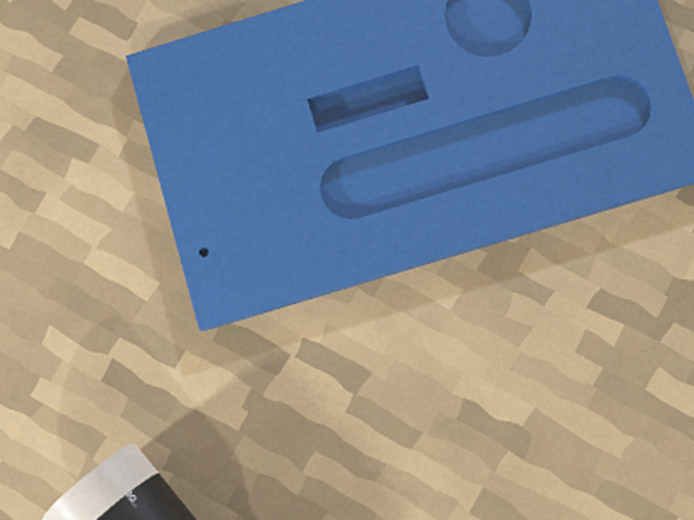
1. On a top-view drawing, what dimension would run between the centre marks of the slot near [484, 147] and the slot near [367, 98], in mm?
52
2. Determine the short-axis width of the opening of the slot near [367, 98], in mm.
15
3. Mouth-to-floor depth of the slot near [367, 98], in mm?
8
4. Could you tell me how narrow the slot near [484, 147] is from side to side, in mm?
26
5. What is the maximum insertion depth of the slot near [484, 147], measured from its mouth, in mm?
5
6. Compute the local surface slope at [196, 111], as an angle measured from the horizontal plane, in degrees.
0
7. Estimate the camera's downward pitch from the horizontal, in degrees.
83
